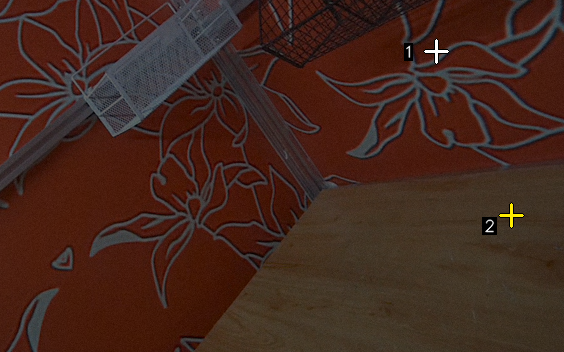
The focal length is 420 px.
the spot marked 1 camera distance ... 0.654 m
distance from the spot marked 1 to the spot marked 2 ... 0.218 m
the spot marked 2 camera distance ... 0.594 m
